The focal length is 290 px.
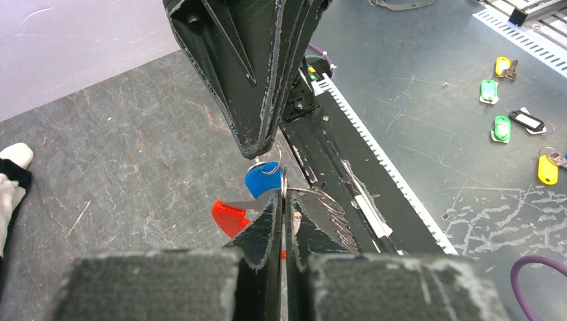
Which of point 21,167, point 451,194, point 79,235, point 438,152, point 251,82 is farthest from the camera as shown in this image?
point 21,167

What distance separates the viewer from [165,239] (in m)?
0.453

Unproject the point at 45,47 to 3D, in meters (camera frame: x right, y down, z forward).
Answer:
(-0.544, -0.257, 0.644)

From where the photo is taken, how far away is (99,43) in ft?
2.223

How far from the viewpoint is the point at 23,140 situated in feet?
2.101

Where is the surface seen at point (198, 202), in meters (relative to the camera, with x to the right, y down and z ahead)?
(-0.148, 0.068, 0.478)

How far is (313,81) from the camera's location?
580 mm

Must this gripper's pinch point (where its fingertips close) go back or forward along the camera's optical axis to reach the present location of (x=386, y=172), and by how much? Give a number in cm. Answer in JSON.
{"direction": "forward", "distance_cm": 29.4}

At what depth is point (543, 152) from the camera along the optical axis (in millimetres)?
418

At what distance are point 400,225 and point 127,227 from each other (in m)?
0.430

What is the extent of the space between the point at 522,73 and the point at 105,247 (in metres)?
0.763

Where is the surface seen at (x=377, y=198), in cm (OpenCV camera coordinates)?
(13.2, 5.4, 42.6)

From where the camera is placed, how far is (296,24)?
130mm

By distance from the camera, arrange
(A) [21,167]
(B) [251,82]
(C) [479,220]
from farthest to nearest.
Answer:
(A) [21,167] → (C) [479,220] → (B) [251,82]

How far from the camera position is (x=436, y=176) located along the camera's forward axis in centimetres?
42.8

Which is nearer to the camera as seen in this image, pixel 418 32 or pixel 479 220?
pixel 479 220

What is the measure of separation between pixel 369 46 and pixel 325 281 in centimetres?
64.6

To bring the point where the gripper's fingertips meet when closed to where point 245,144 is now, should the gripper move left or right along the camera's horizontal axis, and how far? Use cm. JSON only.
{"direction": "left", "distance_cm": 2.0}

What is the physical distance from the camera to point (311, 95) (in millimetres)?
546

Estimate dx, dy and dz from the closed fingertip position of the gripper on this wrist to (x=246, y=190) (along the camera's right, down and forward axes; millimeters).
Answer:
(-66, 30, 325)

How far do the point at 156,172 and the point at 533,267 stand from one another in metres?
0.576

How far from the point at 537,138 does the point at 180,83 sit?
673 mm

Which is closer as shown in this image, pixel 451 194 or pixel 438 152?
pixel 451 194

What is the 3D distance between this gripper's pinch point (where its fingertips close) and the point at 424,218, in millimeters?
321

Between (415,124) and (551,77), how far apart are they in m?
0.244

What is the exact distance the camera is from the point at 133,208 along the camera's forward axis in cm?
49.4

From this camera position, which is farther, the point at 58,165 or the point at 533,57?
the point at 58,165
